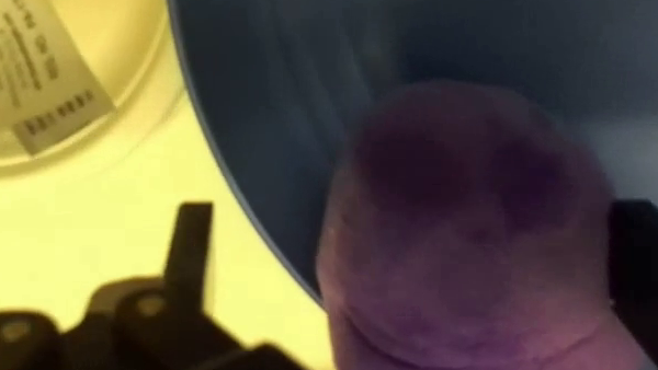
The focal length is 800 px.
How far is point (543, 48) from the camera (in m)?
0.19
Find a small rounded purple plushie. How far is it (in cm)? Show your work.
Position in the image: (479, 331)
Opposite edges: (318, 253), (607, 244)
Apparent size = √((607 - 318)² + (253 - 244)²) = 289 px
Actual size ≈ 5.5 cm
Distance from the camera = focal length · actual size / apparent size = 800 · 5.5 / 289 = 15.2 cm
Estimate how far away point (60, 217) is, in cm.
25.9
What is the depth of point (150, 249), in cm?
25.5
